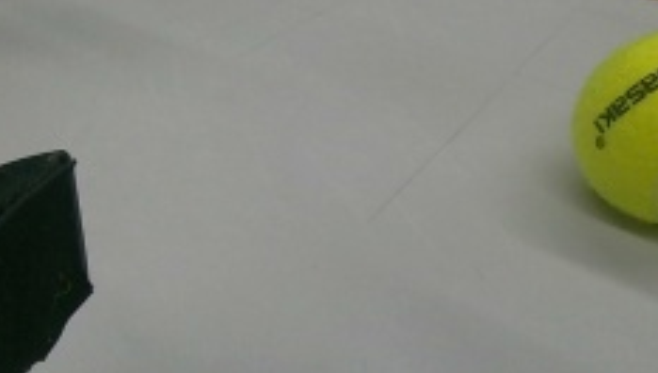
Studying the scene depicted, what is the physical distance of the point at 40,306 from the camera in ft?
0.255

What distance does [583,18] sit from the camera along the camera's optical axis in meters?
0.357

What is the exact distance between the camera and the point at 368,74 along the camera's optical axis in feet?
0.978

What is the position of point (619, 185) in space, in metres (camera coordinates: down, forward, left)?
(-0.001, 0.199, -0.094)

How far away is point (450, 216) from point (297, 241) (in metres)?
0.055

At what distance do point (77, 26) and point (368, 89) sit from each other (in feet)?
0.547

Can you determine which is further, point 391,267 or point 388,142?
point 388,142

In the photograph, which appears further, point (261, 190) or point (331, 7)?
point (331, 7)

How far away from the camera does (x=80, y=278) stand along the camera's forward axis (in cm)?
8.8

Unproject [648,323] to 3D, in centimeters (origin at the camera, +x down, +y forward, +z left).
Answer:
(4.1, 18.5, -9.6)

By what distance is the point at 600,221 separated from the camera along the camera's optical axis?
0.718 feet

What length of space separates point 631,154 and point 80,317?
174 millimetres

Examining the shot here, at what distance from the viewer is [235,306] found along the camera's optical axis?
186mm

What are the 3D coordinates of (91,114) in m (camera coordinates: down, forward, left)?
(-0.031, 0.265, 0.103)

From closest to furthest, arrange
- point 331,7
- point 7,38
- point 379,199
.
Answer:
point 379,199, point 7,38, point 331,7

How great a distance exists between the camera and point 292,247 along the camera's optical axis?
0.206 meters

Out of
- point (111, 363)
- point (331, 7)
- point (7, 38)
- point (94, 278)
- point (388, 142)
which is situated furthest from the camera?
point (331, 7)

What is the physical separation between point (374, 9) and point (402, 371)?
0.245 metres

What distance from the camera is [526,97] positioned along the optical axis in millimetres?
285

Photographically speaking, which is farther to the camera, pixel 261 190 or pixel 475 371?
pixel 261 190

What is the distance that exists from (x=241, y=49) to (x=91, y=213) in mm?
134

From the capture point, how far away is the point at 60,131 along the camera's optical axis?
0.255 metres

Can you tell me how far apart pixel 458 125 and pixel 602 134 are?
0.077 m
